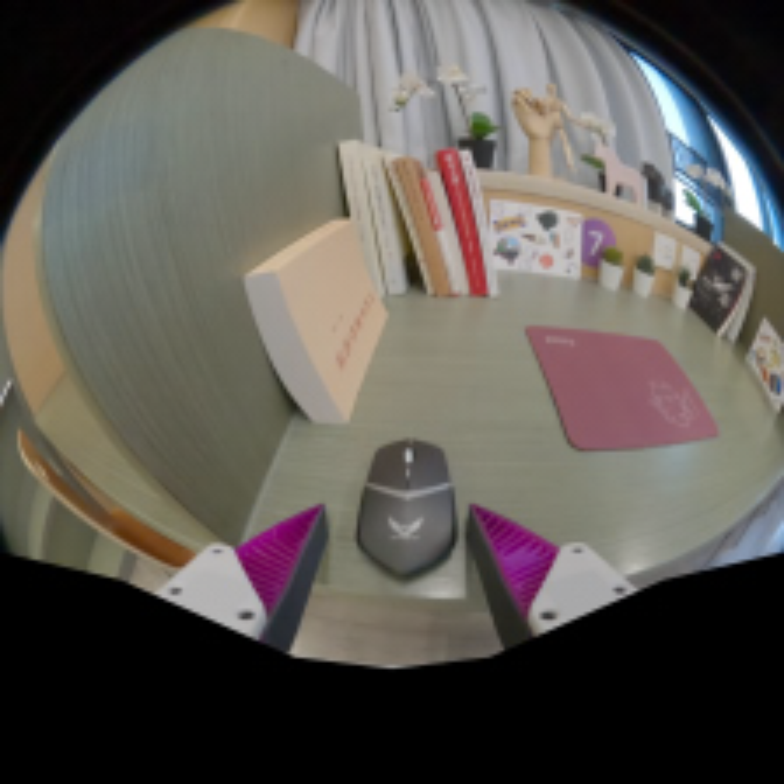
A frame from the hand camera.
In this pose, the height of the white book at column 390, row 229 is 232 millimeters.
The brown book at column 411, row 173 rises 219 millimeters from the tabletop.
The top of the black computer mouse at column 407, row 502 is 31 millimeters above the tabletop.
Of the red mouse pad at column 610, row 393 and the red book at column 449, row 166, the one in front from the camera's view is the red mouse pad.
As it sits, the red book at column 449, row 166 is 224 millimeters tall.
